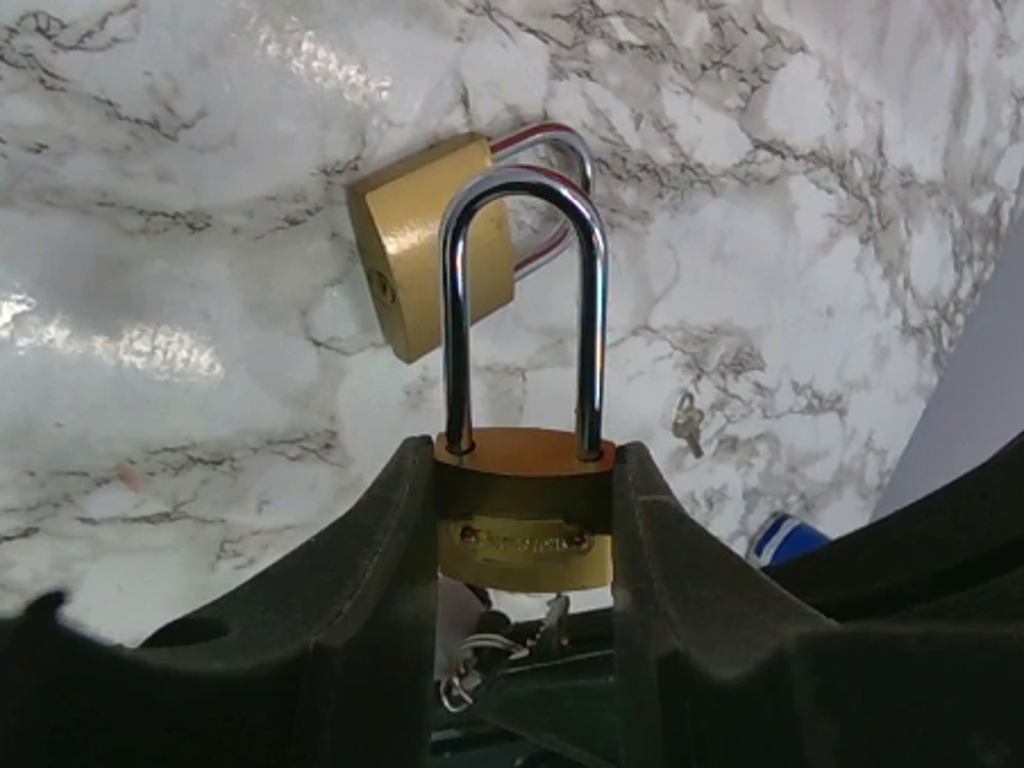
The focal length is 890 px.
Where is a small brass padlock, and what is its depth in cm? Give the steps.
Pixel: (525, 528)
Opposite edges: (525, 169), (525, 591)
Size in the image = 591 - 169 = 422 px
Physical size: about 6.6 cm
Distance = focal length * physical size / size in the image = 890 * 6.6 / 422 = 13.9 cm
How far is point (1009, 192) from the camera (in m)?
0.70
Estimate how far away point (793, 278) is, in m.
0.51
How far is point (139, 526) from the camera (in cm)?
27.6
